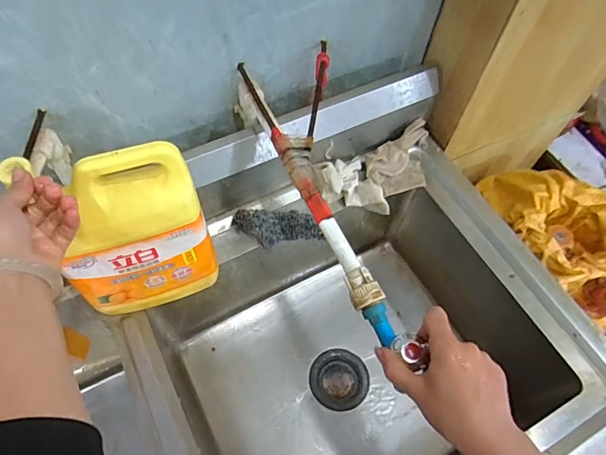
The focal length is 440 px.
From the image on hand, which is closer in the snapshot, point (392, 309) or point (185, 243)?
point (185, 243)

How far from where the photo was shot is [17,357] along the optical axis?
11.27 inches

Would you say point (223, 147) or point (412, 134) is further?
point (412, 134)

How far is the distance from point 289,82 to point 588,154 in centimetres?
86.7

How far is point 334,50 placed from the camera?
707 mm

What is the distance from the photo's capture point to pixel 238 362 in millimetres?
888

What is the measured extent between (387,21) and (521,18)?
0.19m

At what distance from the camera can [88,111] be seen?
22.85 inches

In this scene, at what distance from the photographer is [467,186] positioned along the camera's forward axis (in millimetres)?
793

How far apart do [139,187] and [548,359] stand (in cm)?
64.2

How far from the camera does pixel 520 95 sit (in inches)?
32.82

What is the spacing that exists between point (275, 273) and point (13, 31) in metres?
0.56

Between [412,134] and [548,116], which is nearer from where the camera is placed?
[412,134]

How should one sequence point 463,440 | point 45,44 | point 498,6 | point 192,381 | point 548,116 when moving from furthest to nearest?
point 548,116 > point 192,381 > point 498,6 > point 45,44 > point 463,440

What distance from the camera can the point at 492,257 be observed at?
73.8 cm

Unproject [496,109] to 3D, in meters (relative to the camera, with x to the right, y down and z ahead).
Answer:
(0.360, -0.220, 0.827)

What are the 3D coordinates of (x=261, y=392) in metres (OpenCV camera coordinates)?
(-0.081, 0.319, 0.858)

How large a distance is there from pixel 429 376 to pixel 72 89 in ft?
1.71

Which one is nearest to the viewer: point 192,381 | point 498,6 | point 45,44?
point 45,44

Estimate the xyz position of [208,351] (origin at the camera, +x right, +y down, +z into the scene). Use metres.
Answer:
(-0.190, 0.251, 0.896)

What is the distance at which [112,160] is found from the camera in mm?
461

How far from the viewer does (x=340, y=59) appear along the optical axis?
72.9 centimetres

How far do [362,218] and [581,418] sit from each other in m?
0.47
